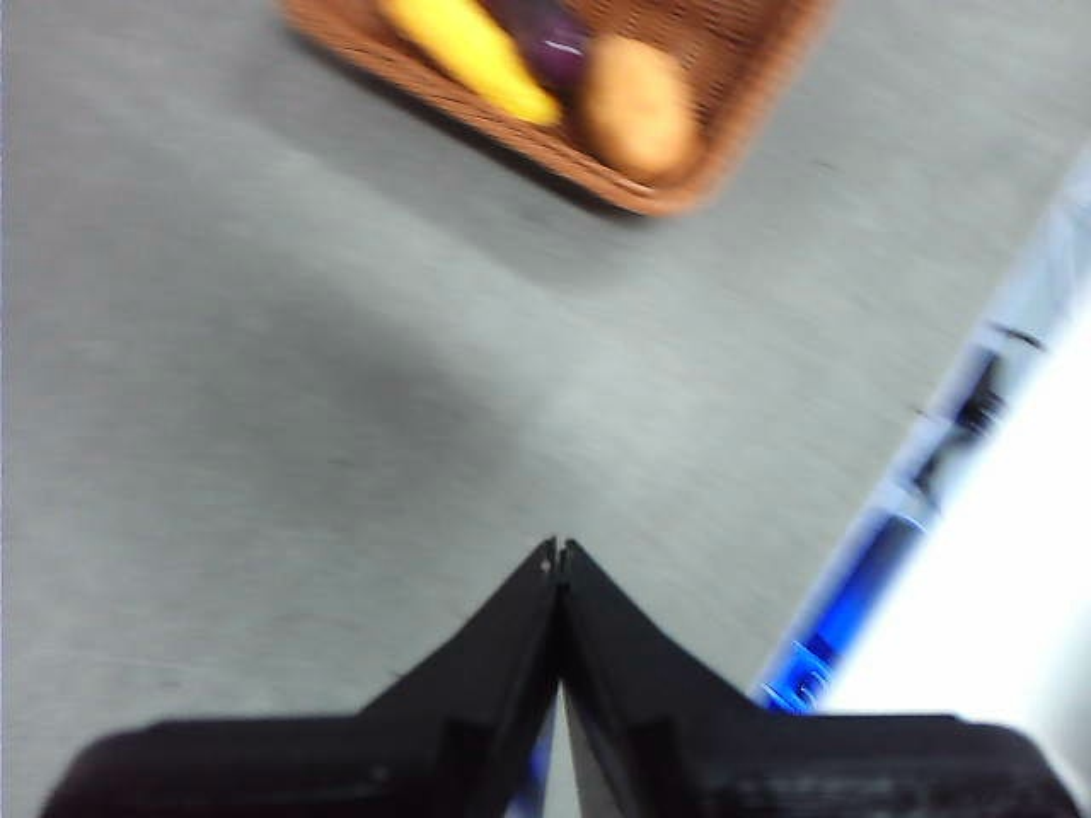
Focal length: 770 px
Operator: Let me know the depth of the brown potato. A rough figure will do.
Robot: 44 centimeters
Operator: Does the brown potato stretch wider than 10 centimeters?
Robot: No
